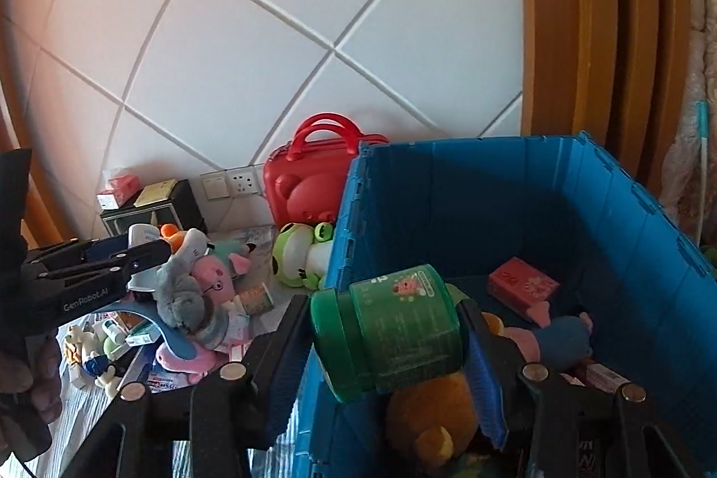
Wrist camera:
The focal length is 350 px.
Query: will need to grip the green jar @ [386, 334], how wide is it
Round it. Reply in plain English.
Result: 0.04 metres
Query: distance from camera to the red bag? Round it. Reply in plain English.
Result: Looks like 0.73 metres.
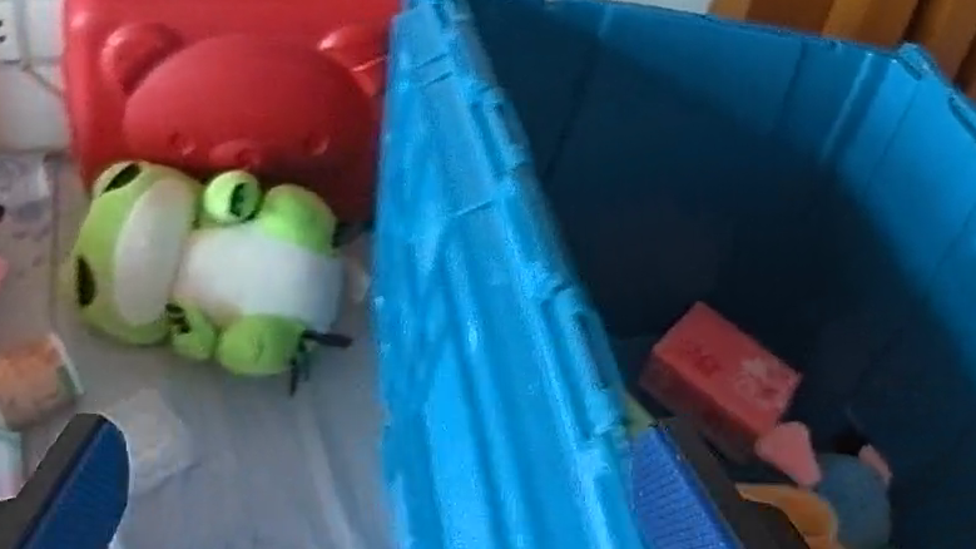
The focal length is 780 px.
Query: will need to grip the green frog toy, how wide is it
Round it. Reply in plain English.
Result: 0.14 metres
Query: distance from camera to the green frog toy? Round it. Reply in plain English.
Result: Looks like 0.55 metres.
